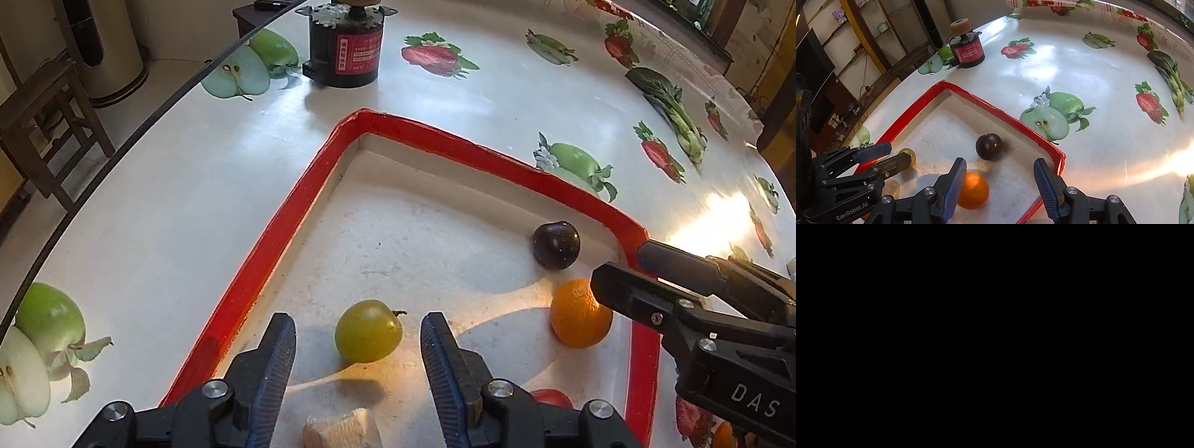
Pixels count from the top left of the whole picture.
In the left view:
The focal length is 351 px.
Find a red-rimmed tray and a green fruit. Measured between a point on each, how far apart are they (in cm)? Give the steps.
Red-rimmed tray: at (273, 244), depth ≈ 15.2 cm
Green fruit: at (369, 329), depth ≈ 13.4 cm
Gap in the image plane ≈ 5.3 cm
Depth gap = 15.2 − 13.4 = 1.8 cm
Straight-line distance = √(gap in the image plane² + depth gap²) = √(5.3² + 1.8²) = 5.6 cm
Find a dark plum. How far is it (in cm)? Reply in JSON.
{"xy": [556, 244], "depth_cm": 16.6}
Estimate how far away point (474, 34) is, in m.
0.344
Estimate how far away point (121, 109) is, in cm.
138.4
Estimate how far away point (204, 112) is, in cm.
21.3
